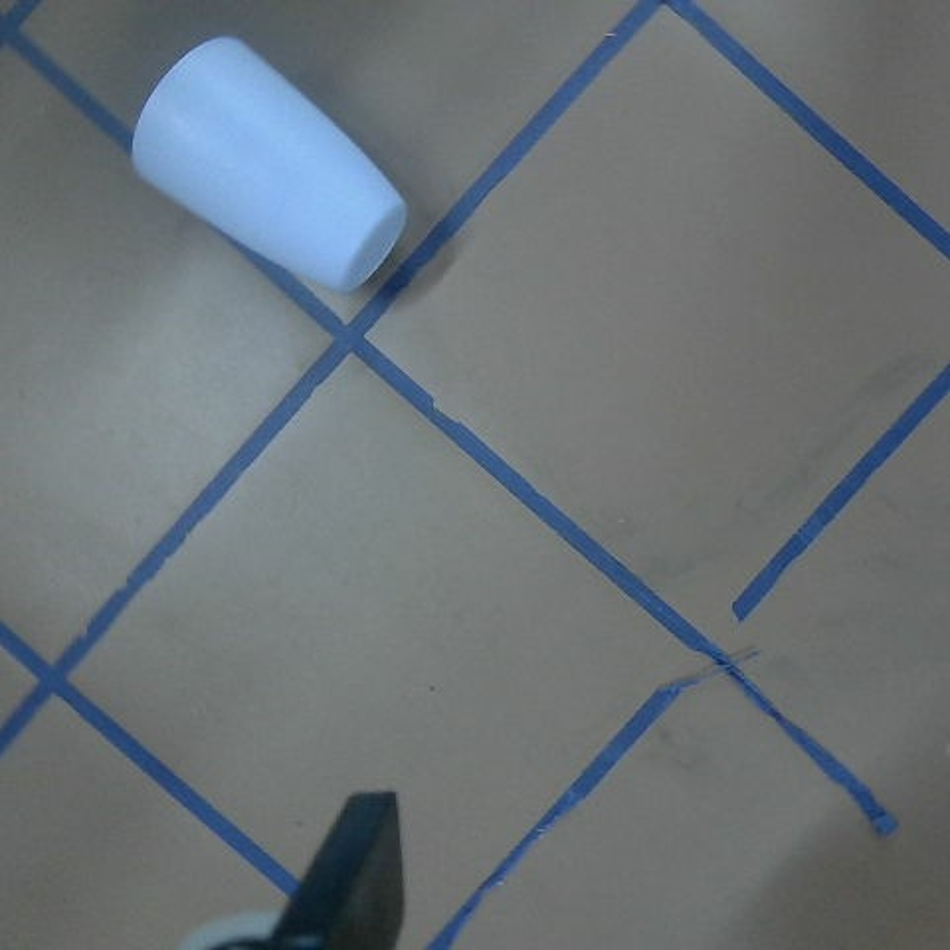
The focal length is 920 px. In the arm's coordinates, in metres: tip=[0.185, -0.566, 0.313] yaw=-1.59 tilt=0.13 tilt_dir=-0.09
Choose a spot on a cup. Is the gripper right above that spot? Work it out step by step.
Cup: at (234, 143)
Going straight down, the gripper lands at: (630, 607)
Offset right in the picture ≈ -0.170 m
Offset up in the picture ≈ 0.215 m
Picture right, in the arm's axes = (cos(yaw), sin(yaw)) = (cos(-1.59), sin(-1.59)) = (-0.019, -1.000)
Picture up, in the arm's axes = (-sin(yaw), cos(yaw)) = (1.000, -0.019)
Move = offset right × picture right + offset up × picture up = -0.170 × (-0.019, -1.000) + 0.215 × (1.000, -0.019) = (0.218, 0.166) m
Target = tip + move = (0.185, -0.566) + (0.218, 0.166) = (0.403, -0.400) m
Distance to move = √(0.218² + 0.166²) = 0.274 m
Lined up (within 0.02 m)? 0.274 ≥ 0.02, so no
